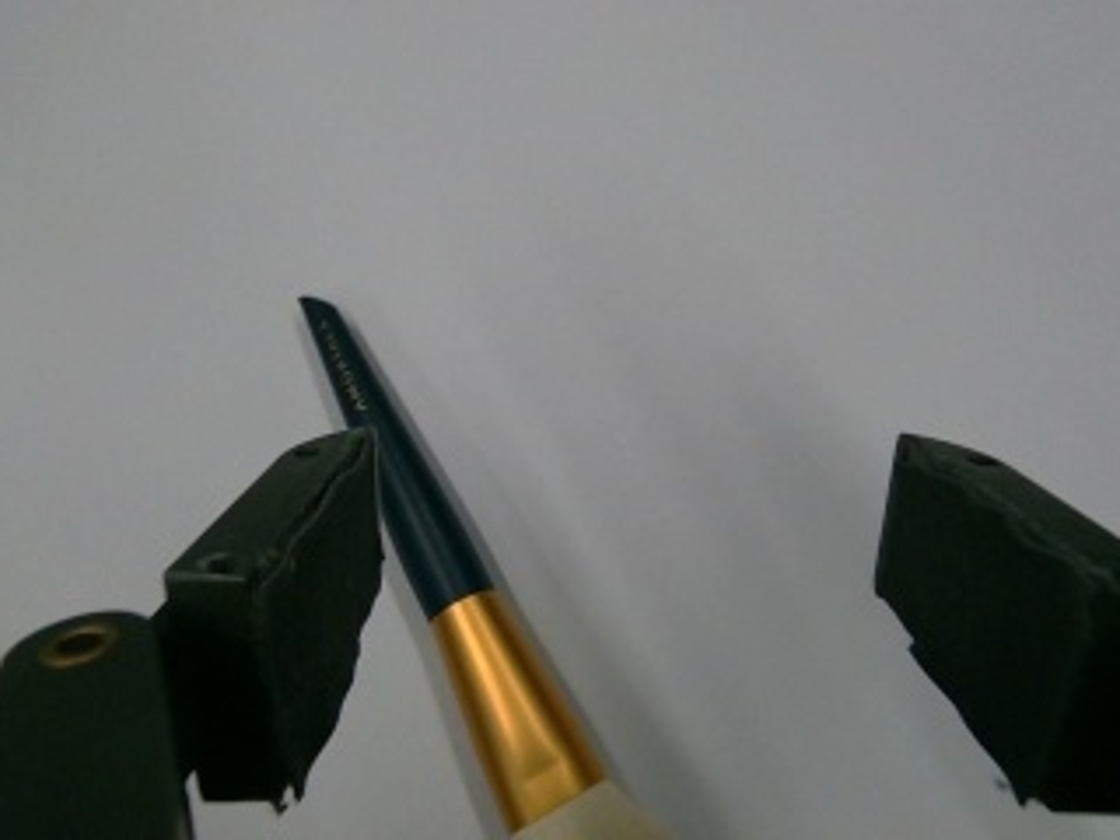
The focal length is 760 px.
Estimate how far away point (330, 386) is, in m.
0.207
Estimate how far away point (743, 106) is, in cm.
25.9
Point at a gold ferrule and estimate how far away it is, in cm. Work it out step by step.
Pixel: (533, 747)
Edges: (469, 724), (553, 682)
Span in pixels = √((553 − 469)² + (724 − 682)²) = 94 px
Real span ≈ 2.0 cm
Distance = focal length × real span / span in pixels = 760 × 2.0 / 94 = 16.2 cm
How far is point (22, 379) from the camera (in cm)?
20.5
